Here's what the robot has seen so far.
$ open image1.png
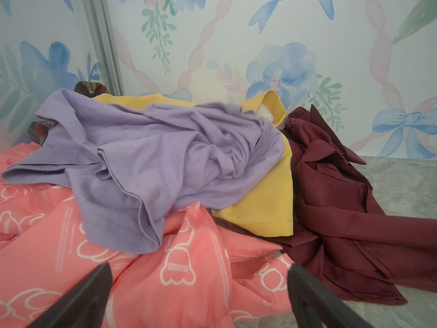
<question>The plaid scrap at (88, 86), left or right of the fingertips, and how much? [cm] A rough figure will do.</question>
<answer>left by 19 cm</answer>
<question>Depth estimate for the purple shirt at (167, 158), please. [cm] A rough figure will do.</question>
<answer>23 cm</answer>
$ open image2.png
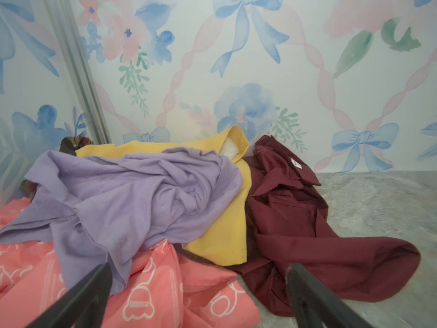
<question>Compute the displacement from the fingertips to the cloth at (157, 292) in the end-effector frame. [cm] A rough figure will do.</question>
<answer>left by 4 cm; down by 11 cm; forward by 6 cm</answer>
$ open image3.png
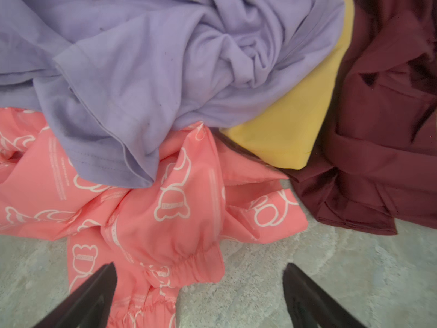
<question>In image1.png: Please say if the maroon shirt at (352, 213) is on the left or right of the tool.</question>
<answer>right</answer>
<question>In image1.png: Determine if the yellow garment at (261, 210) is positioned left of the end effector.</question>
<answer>no</answer>
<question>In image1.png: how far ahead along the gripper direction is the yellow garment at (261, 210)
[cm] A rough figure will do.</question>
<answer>11 cm</answer>
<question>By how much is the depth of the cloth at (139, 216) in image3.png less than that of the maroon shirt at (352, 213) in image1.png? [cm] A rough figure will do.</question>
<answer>5 cm</answer>
